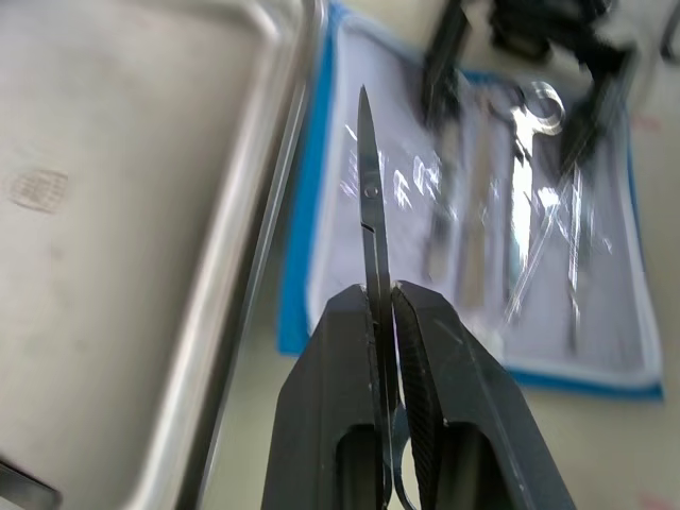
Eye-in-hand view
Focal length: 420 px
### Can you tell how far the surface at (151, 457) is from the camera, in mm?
156 mm

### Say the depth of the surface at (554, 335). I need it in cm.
18.8 cm

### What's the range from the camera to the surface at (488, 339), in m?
0.183 m

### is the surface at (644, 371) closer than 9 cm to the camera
no

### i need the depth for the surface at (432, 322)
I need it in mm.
75 mm

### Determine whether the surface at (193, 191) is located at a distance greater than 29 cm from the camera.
no

